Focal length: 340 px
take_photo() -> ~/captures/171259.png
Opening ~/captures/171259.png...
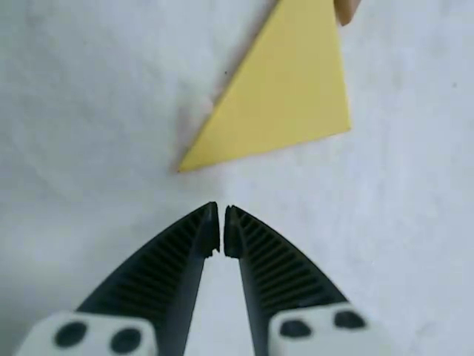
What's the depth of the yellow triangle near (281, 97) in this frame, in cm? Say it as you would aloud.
Fourteen centimetres.
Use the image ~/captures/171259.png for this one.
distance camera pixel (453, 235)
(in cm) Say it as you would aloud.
Seventeen centimetres.
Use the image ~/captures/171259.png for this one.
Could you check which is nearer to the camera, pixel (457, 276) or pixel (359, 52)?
Pixel (359, 52).
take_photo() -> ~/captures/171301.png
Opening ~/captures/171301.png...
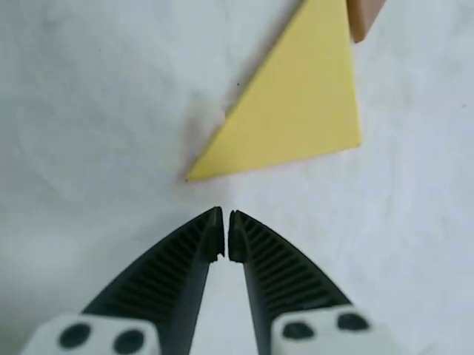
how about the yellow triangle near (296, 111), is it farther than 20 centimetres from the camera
No.
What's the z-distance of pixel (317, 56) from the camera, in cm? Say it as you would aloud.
Fourteen centimetres.
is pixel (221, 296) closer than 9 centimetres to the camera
No.
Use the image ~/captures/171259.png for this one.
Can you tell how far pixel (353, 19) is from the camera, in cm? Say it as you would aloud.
Fourteen centimetres.
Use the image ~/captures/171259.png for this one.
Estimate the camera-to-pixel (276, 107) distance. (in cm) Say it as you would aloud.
Fourteen centimetres.
